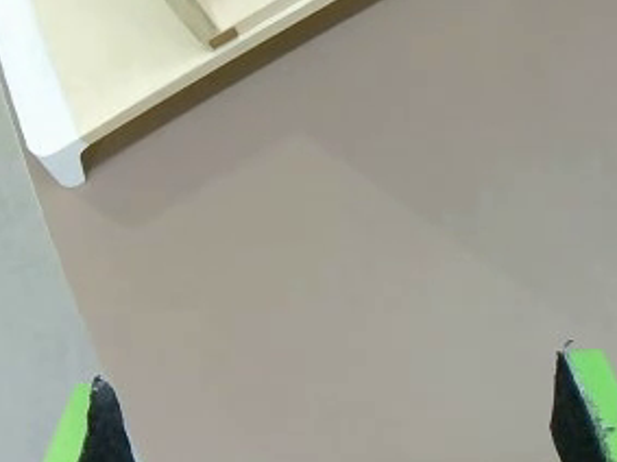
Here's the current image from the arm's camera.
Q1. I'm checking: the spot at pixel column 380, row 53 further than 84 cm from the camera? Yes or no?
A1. no

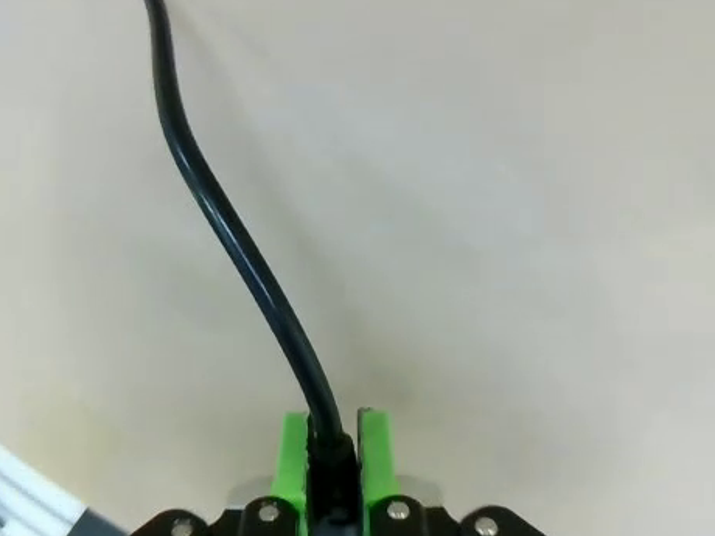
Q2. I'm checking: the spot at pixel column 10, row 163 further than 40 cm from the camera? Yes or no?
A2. no

